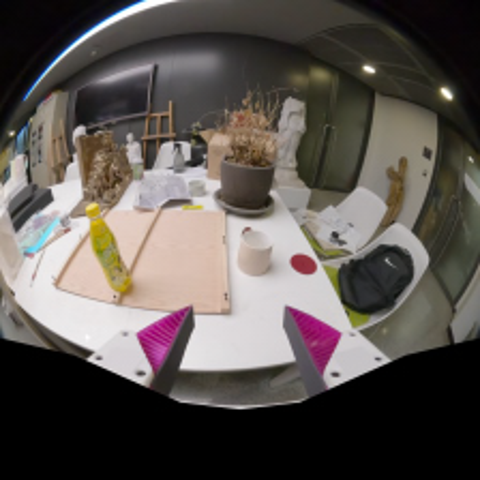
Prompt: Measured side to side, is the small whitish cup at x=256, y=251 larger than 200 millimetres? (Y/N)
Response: N.

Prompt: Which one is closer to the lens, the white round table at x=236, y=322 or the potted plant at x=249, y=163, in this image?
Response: The white round table.

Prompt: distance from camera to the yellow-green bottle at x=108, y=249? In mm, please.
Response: 314 millimetres.

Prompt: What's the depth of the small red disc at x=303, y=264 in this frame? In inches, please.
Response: 22.4 inches.

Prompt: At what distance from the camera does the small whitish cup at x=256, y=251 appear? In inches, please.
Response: 18.4 inches.

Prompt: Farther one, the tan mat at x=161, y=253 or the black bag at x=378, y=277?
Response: The black bag.

